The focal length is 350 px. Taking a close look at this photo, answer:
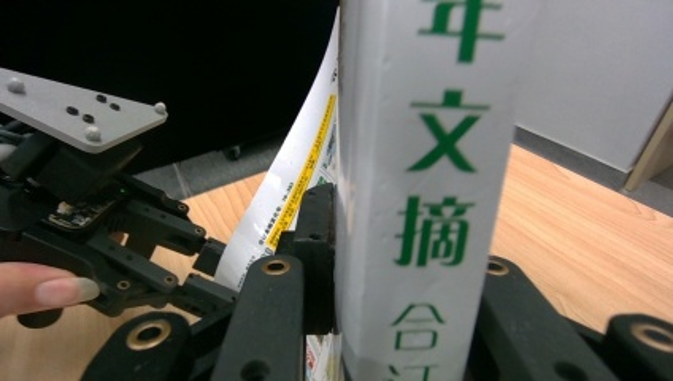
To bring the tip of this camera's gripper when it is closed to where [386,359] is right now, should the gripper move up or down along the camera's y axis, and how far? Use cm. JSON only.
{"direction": "down", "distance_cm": 2.1}

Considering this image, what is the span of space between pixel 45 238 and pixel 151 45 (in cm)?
113.7

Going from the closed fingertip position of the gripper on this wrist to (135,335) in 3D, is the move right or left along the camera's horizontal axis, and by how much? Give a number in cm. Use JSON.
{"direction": "left", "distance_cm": 4.2}

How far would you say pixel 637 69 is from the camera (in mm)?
1116

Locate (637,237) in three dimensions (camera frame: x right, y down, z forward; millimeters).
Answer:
(279, 43, 315)

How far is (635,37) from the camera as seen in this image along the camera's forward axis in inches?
42.93

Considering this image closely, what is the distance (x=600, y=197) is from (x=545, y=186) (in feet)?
0.172

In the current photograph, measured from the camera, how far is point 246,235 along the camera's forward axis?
20.8 cm

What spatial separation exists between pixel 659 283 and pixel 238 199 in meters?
0.390

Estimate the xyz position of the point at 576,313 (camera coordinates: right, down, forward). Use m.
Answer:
(0.182, 0.093, 0.257)

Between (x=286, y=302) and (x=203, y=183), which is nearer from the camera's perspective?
(x=286, y=302)

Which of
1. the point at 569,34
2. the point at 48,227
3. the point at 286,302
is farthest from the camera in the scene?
the point at 569,34

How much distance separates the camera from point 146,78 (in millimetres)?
1136

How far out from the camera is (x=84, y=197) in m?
0.171

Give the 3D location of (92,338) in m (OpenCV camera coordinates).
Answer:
(-0.186, 0.114, 0.262)

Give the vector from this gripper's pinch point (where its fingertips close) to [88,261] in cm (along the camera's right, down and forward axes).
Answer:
(-12.9, 2.8, 5.4)

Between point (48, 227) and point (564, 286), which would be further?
point (564, 286)

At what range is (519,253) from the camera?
1.006 ft

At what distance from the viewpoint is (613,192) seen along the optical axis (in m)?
0.367

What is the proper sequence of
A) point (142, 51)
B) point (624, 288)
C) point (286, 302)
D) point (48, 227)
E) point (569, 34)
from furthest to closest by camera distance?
1. point (569, 34)
2. point (142, 51)
3. point (624, 288)
4. point (48, 227)
5. point (286, 302)

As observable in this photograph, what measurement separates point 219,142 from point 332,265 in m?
1.449

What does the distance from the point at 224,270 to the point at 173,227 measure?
0.043 meters

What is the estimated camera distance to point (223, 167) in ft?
5.099

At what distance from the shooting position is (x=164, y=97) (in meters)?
1.203

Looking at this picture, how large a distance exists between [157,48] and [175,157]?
0.428 metres

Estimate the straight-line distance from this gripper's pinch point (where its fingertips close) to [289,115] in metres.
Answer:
1.481

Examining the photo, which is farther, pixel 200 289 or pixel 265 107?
pixel 265 107
